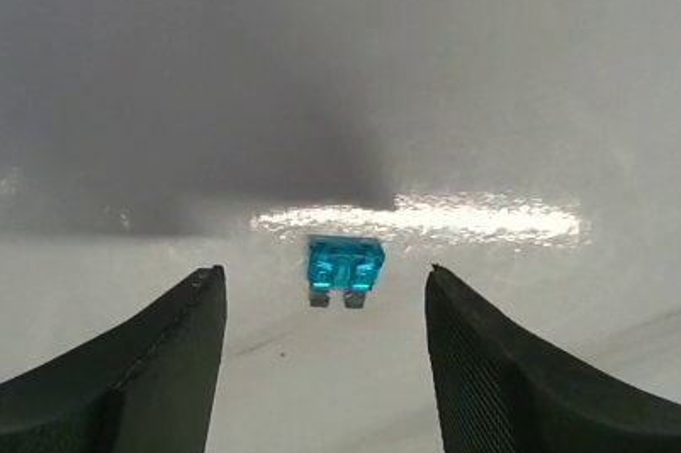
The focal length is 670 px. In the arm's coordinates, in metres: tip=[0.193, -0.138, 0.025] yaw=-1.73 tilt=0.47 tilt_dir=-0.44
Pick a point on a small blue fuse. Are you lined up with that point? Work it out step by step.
Small blue fuse: pixel (345, 263)
Going straight down, the gripper lands at: (287, 231)
Offset right in the picture ≈ 0.013 m
Offset up in the picture ≈ -0.008 m
Picture right, in the arm's axes = (cos(yaw), sin(yaw)) = (cos(-1.73), sin(-1.73)) = (-0.159, -0.987)
Picture up, in the arm's axes = (-sin(yaw), cos(yaw)) = (0.987, -0.159)
Move = offset right · picture right + offset up · picture up = 0.013 · (-0.159, -0.987) + (-0.008) · (0.987, -0.159) = (-0.010, -0.012) m
Target = tip + move = (0.193, -0.138) + (-0.010, -0.012) = (0.183, -0.150) m
Length of the move = √((-0.010)² + (-0.012)²) = 0.016 m
Lined up (within 0.02 m)? 0.016 < 0.02, so yes
